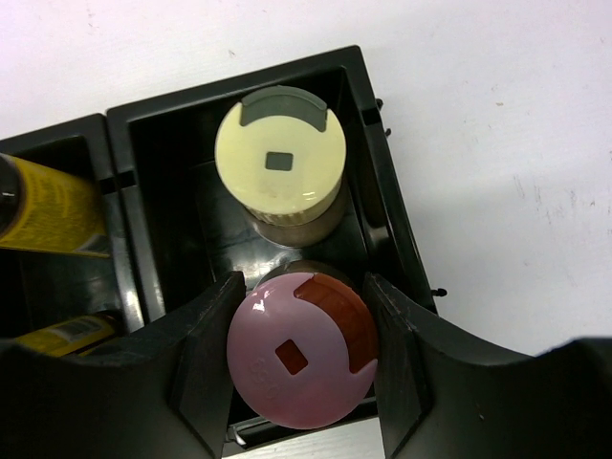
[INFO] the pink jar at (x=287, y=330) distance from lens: 0.121 m
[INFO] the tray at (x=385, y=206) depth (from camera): 0.164 m
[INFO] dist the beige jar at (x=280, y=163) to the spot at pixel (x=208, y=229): 0.122 m
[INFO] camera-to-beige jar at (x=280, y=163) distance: 0.133 m
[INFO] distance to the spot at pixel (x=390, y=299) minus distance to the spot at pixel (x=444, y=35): -0.141 m
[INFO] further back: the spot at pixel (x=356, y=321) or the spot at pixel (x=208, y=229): The spot at pixel (x=208, y=229)
